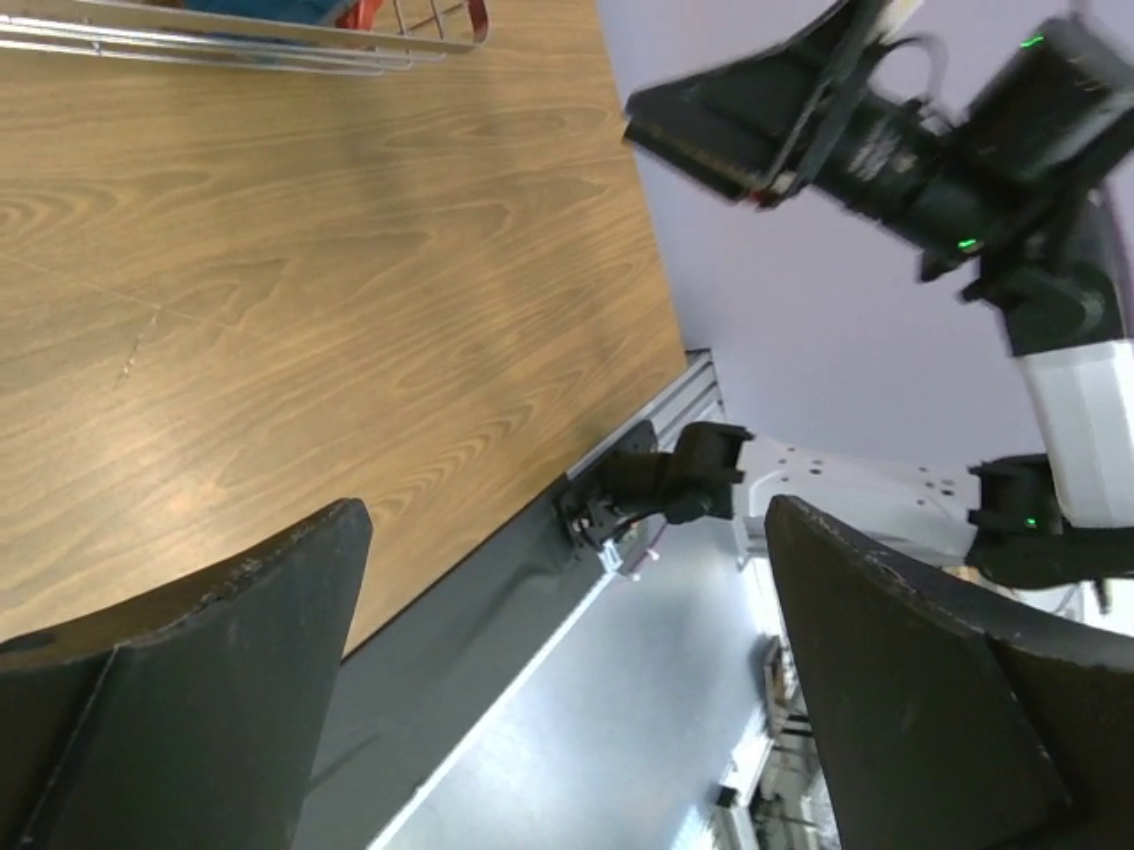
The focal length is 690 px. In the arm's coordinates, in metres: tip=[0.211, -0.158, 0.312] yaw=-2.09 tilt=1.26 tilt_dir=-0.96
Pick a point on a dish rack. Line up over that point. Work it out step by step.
Dish rack: at (372, 36)
Where the gripper would land: (60, 529)
Error right in the image ≈ 0.094 m
Error up in the image ≈ 0.276 m
Image right, in the arm's axes = (cos(yaw), sin(yaw)) = (cos(-2.09), sin(-2.09)) = (-0.496, -0.868)
Image up, in the arm's axes = (-sin(yaw), cos(yaw)) = (0.868, -0.496)
Move = error right × image right + error up × image up = 0.094 × (-0.496, -0.868) + 0.276 × (0.868, -0.496) = (0.193, -0.218) m
Target = tip + move = (0.211, -0.158) + (0.193, -0.218) = (0.404, -0.376) m
Length of the move = √(0.193² + (-0.218)²) = 0.291 m
Lined up before moving (within 0.02 m)? 0.291 ≥ 0.02, so no
